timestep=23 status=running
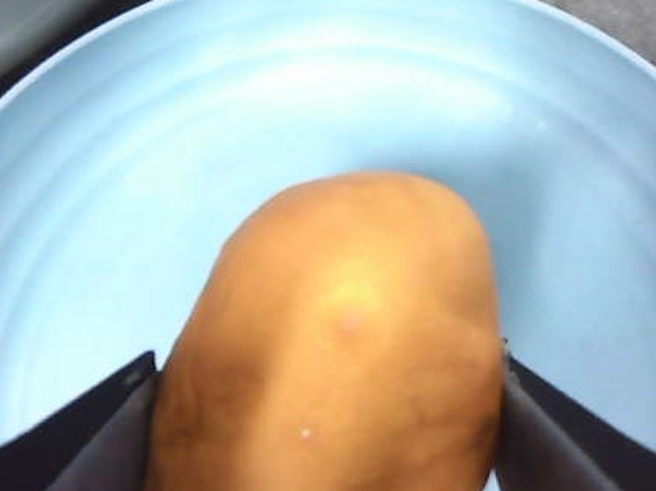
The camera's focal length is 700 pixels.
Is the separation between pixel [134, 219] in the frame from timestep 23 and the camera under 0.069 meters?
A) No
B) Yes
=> A
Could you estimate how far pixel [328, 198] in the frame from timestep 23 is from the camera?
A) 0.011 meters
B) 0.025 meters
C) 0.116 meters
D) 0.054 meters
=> C
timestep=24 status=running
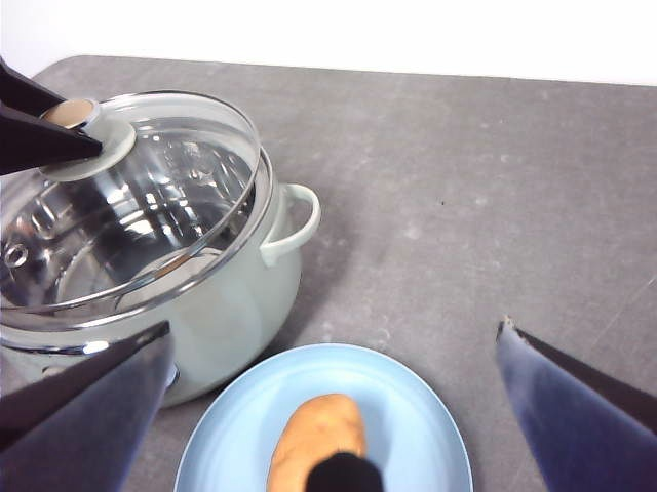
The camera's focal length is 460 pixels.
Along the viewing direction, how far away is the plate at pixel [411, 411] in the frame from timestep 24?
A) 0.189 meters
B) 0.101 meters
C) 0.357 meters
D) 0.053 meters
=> C
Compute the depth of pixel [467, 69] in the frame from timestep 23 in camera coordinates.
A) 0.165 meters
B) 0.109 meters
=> A
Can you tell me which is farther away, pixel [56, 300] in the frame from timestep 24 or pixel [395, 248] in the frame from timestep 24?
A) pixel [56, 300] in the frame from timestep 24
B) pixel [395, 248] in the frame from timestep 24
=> B
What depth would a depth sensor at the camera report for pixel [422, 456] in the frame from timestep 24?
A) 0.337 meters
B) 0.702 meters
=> A
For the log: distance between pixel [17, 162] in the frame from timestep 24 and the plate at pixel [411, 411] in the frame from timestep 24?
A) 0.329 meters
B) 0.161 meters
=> A
